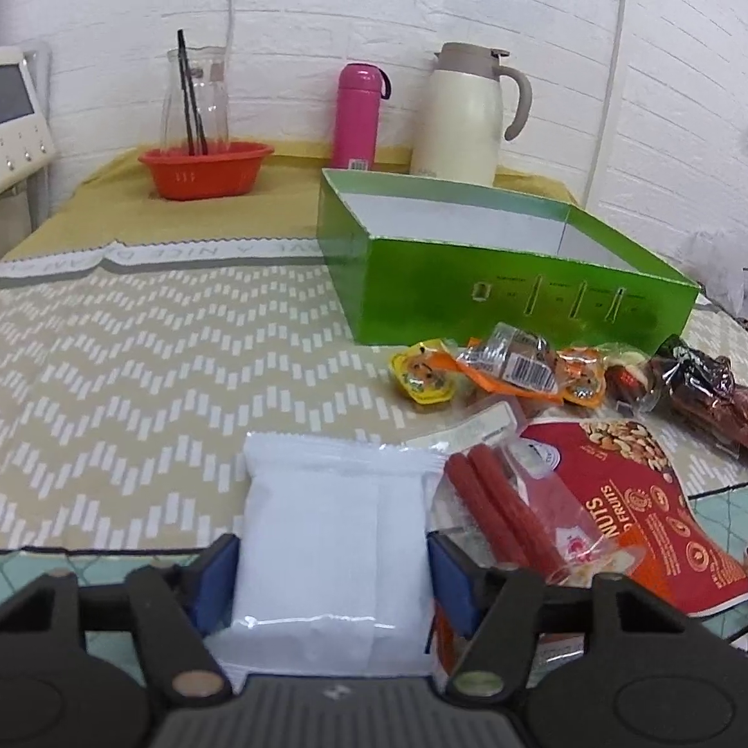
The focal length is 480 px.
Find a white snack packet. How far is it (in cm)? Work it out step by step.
Position in the image: (333, 534)
Edges: (239, 559), (429, 572)
Size in the image = sqrt((429 - 239)**2 + (572 - 559)**2) = 190 px
Real size ~ 5.5 cm
Distance = focal length * real size / size in the image = 480 * 5.5 / 190 = 13.9 cm
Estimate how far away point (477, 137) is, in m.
0.574
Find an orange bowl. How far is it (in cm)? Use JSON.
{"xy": [204, 170], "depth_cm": 50.7}
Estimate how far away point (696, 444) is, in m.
0.247
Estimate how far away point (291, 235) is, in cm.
43.4
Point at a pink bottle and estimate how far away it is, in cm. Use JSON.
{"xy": [359, 116], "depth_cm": 57.7}
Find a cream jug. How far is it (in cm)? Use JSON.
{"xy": [468, 116], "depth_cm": 55.6}
